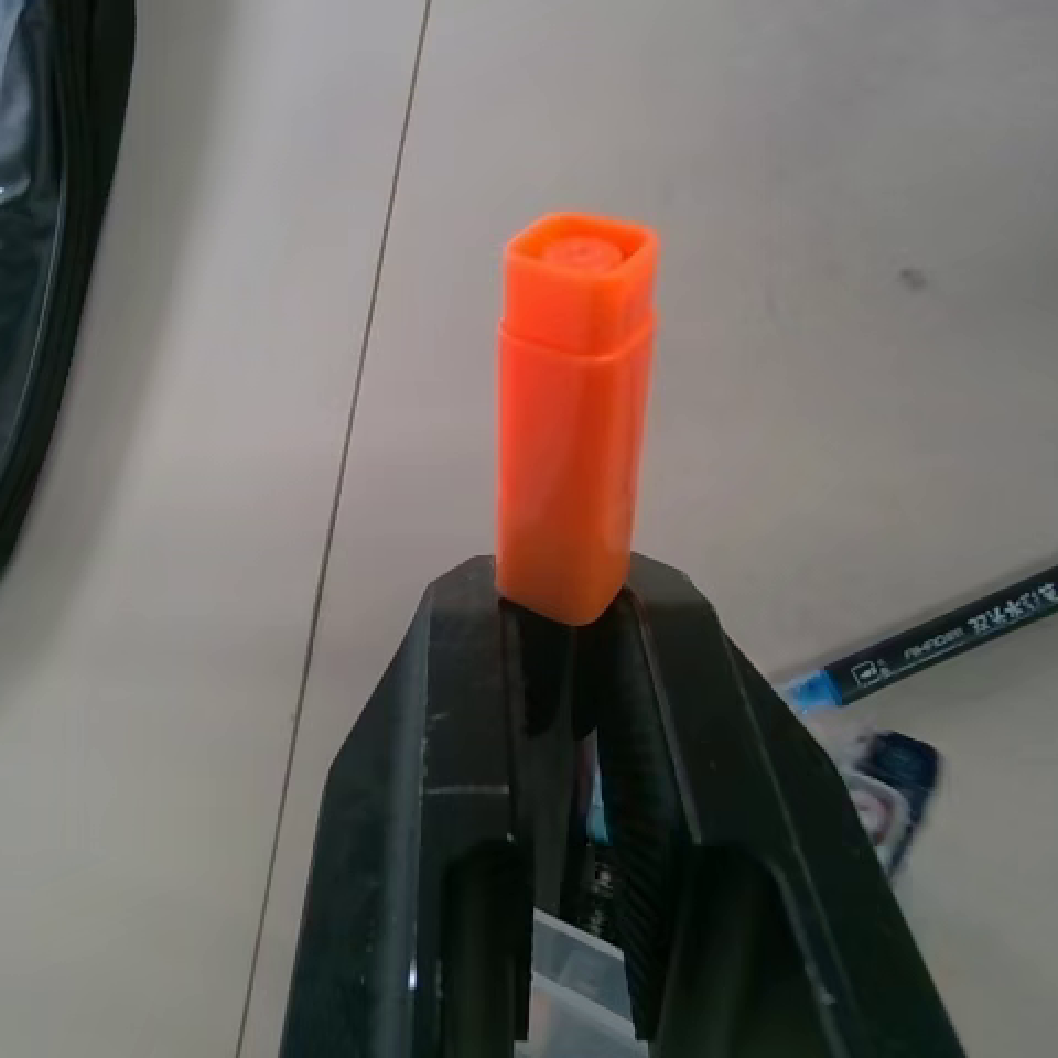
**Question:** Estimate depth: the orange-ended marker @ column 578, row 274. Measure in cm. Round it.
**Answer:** The camera is 6 centimeters from the orange-ended marker @ column 578, row 274.

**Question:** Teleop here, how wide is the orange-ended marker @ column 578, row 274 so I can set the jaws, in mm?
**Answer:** roughly 11 millimeters

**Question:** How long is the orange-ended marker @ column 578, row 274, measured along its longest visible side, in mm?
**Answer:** Somewhere around 35 millimeters.

